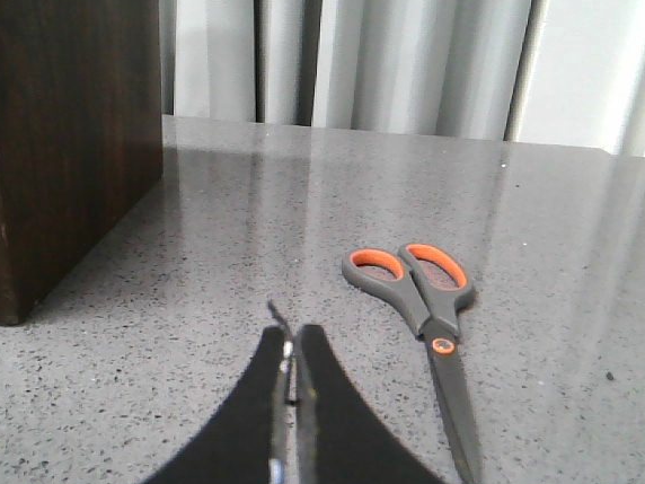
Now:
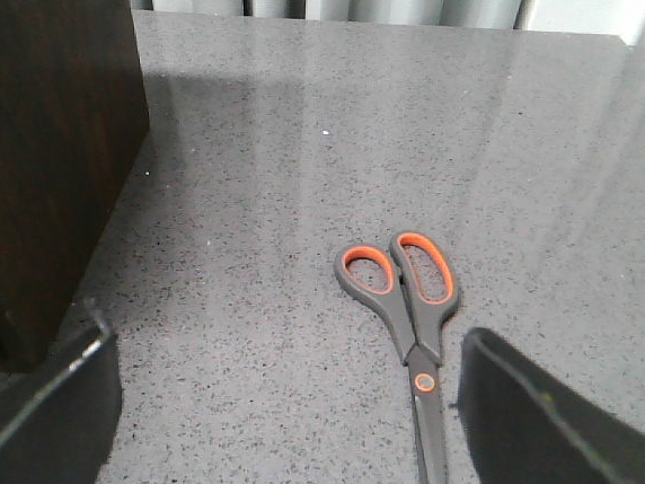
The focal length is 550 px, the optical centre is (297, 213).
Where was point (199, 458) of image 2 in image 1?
[188, 399]
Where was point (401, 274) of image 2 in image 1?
[412, 270]
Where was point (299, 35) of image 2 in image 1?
[306, 134]
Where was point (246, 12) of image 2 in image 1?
[258, 121]
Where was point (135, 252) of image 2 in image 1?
[137, 249]
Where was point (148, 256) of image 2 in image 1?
[149, 253]
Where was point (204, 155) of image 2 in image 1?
[213, 194]
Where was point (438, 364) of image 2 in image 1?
[456, 338]
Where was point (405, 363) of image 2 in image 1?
[420, 335]
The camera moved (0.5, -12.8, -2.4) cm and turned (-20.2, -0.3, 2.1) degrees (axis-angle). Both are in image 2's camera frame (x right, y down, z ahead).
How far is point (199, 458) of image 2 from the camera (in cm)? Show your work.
Same point in image 1: (188, 399)
Lens distortion: small
Corrected for the turn = (188, 399) rotated by (20.2, 0.3, -2.1) degrees = (200, 202)
Disparity in y = 202 - 458 = -256 px
Pixels from centre = 202 - 213 = -11 px
Depth = (focal length * move down - pixels from centre * move ahead) / disparity = (550 * (-12.8) - (-11) * (-2.4)) / (-256) = (-7040 - 26.4) / (-256) = -7066.4 / (-256) = 27.6 cm
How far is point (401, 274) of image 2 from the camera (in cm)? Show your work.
Same point in image 1: (412, 270)
Lens distortion: small
Corrected for the turn = (412, 270) rotated by (20.2, 0.3, -2.1) degrees = (417, 68)
Disparity in y = 68 - 274 = -206 px
Pixels from centre = 68 - 213 = -145 px
Depth = (focal length * move down - pixels from centre * move ahead) / disparity = (550 * (-12.8) - (-145) * (-2.4)) / (-206) = (-7040 - 348) / (-206) = -7388 / (-206) = 35.9 cm
